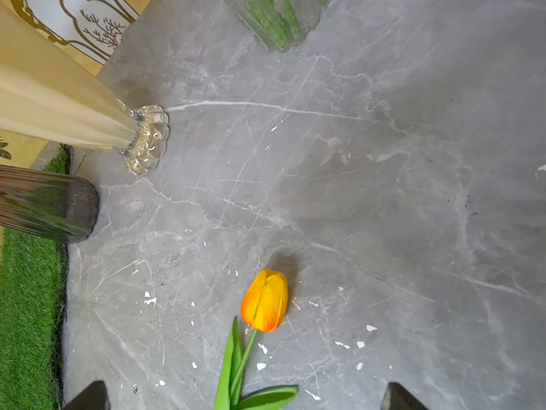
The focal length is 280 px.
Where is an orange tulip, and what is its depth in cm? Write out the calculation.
Position in the image: (263, 307)
Edge pixels: (248, 290), (286, 310)
Span in the image = √((286 - 248)² + (310 - 290)²) = 43 px
Actual span ≈ 3.2 cm
Depth = focal length · actual span / span in the image = 280 · 3.2 / 43 = 20.8 cm
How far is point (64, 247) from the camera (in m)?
0.50
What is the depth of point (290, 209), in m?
0.25
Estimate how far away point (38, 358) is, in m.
0.48
